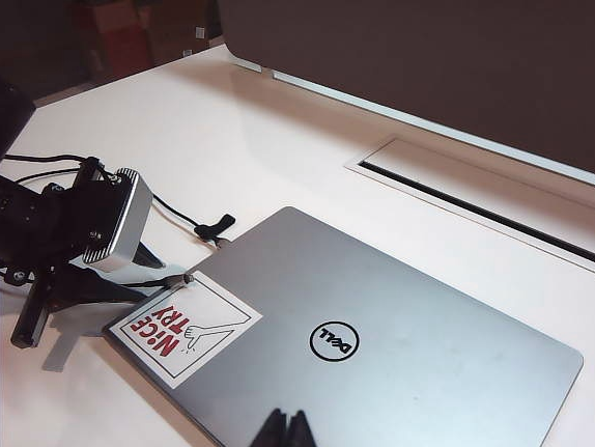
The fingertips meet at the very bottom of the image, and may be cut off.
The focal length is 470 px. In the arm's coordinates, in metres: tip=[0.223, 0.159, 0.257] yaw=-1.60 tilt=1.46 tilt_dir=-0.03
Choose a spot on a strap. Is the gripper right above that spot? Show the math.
Strap: at (206, 229)
Spot straight below the gripper: below the image
Gap right in the image: about -0.133 m
Gap up in the image: about 0.359 m
Image right, in the arm's axes = (cos(yaw), sin(yaw)) = (cos(-1.60), sin(-1.60)) = (-0.029, -1.000)
Image up, in the arm's axes = (-sin(yaw), cos(yaw)) = (1.000, -0.029)
Move = gap right * image right + gap up * image up = -0.133 * (-0.029, -1.000) + 0.359 * (1.000, -0.029) = (0.363, 0.123) m
Target = tip + move = (0.223, 0.159) + (0.363, 0.123) = (0.586, 0.282) m
Length of the move = sqrt(0.363^2 + 0.123^2) = 0.383 m
Lined up (within 0.02 m)? 0.383 >= 0.02, so no
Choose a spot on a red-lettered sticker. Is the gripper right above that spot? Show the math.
Red-lettered sticker: at (183, 328)
Spot straight below the gripper: below the image
Gap right in the image: about -0.116 m
Gap up in the image: about 0.216 m
Image right, in the arm's axes = (cos(yaw), sin(yaw)) = (cos(-1.60), sin(-1.60)) = (-0.029, -1.000)
Image up, in the arm's axes = (-sin(yaw), cos(yaw)) = (1.000, -0.029)
Move = gap right * image right + gap up * image up = -0.116 * (-0.029, -1.000) + 0.216 * (1.000, -0.029) = (0.219, 0.110) m
Target = tip + move = (0.223, 0.159) + (0.219, 0.110) = (0.442, 0.269) m
Length of the move = sqrt(0.219^2 + 0.110^2) = 0.245 m
Lined up (within 0.02 m)? 0.245 >= 0.02, so no
